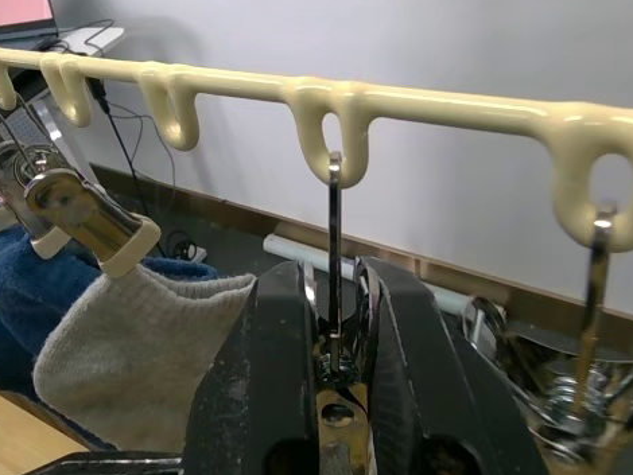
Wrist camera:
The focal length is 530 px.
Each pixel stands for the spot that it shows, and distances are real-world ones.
Operator: Calculate the distance from point column 268, row 250 to point column 330, row 339. Reply in plain English.
Robot: In the real scene, point column 268, row 250 and point column 330, row 339 are separated by 1.259 meters, point to point.
Operator: In this picture, how far from the camera is point column 330, row 339? Reply in plain English.
Robot: The camera sees point column 330, row 339 at a depth of 0.096 meters.
Operator: Is point column 268, row 250 farther from the camera than point column 80, row 49, or is it the other way around? Reply in plain English.
Robot: Between point column 268, row 250 and point column 80, row 49, the object deeper in the scene is point column 268, row 250.
Operator: Camera-wise, point column 31, row 436 or point column 373, row 424, which is closer? Reply in plain English.
Robot: The nearer to the camera, of point column 31, row 436 and point column 373, row 424, is point column 373, row 424.
Operator: Let me know the depth of point column 389, row 327. Reply in plain English.
Robot: From the viewpoint of this photo, point column 389, row 327 is 0.079 meters away.
